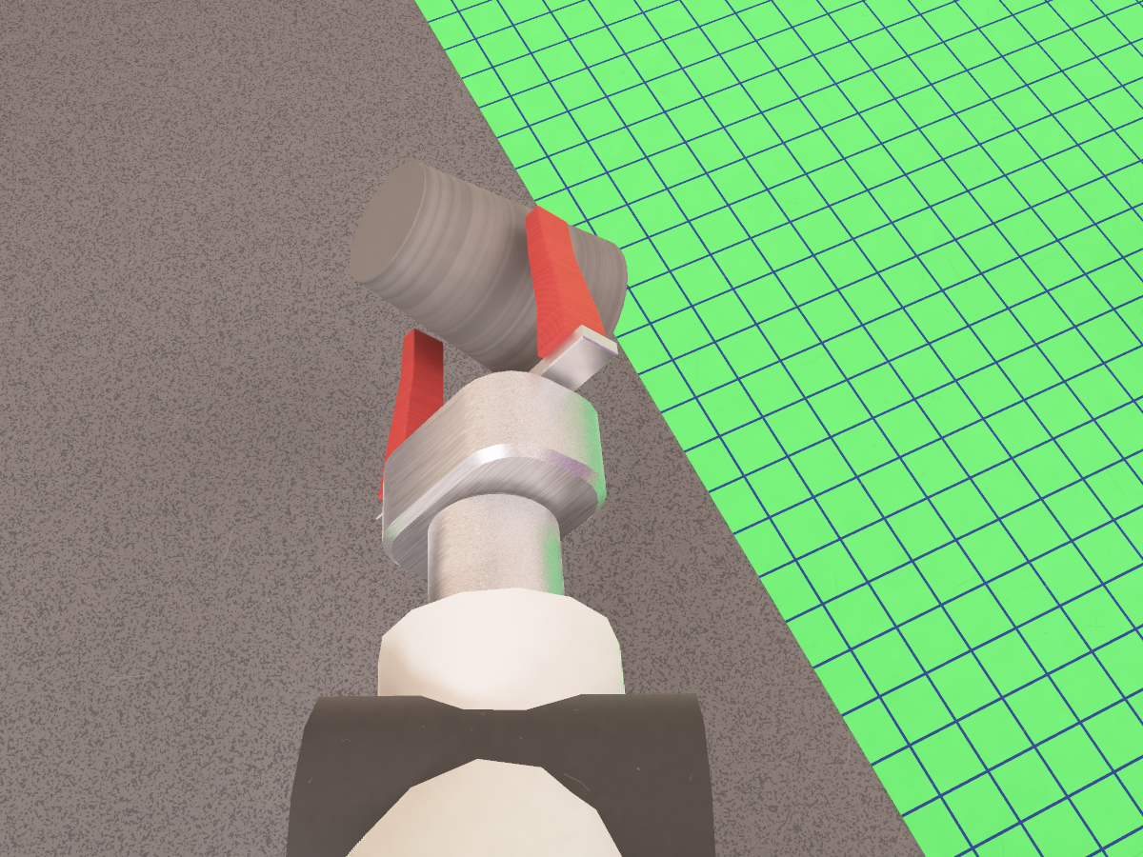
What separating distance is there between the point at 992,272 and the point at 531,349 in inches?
42.22

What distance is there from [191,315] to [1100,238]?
1.14 m

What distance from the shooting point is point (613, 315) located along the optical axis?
530 mm

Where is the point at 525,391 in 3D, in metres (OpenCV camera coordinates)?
(-0.015, -0.012, 0.444)

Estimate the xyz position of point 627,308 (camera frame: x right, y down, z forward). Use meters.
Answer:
(0.060, -0.128, 1.454)

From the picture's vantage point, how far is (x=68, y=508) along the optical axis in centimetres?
62.3

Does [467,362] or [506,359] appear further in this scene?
[467,362]

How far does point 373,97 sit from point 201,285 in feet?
0.48

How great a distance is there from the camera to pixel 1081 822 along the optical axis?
1.20 m

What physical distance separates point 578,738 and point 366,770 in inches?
2.19

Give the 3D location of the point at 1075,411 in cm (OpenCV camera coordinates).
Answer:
(51.8, -1.7, 139.5)

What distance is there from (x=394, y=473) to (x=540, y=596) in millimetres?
93

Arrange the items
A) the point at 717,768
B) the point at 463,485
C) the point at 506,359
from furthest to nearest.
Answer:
the point at 717,768 > the point at 506,359 > the point at 463,485

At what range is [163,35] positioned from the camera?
763mm

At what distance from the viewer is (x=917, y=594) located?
1.30 metres

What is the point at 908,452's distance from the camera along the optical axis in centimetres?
137.2

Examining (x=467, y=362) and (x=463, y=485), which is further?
(x=467, y=362)

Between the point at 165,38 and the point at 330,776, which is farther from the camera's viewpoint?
the point at 165,38

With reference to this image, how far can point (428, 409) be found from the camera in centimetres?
53.1

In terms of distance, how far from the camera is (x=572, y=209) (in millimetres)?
1517

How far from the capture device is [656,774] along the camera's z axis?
348 millimetres

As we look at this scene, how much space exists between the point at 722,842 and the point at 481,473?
0.21m

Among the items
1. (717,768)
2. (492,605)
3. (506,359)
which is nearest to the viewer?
(492,605)
